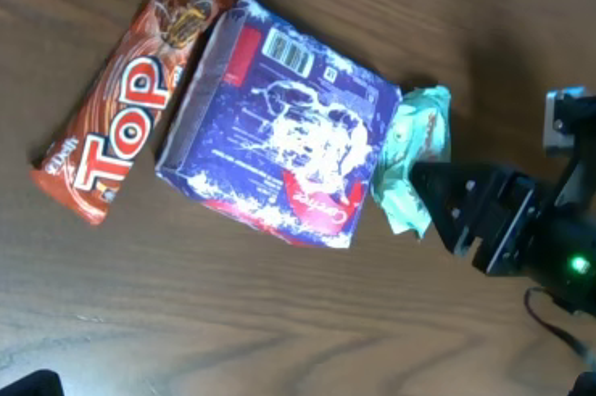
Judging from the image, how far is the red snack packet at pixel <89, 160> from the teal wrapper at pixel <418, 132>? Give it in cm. approximately 22.6 cm
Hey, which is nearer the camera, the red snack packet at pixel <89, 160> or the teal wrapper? the red snack packet
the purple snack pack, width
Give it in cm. approximately 12.6 cm
